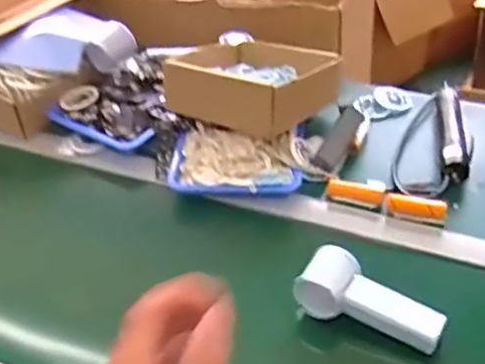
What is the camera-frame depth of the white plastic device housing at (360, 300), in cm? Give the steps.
Edges: (305, 267), (433, 353)
True size parallel to the image plane ≈ 16.1 cm
Size in the image = √((433 − 305)² + (353 − 267)²) = 154 px
Focal length ≈ 630 px
Distance from the camera = focal length × true size / size in the image = 630 × 16.1 / 154 = 65.9 cm
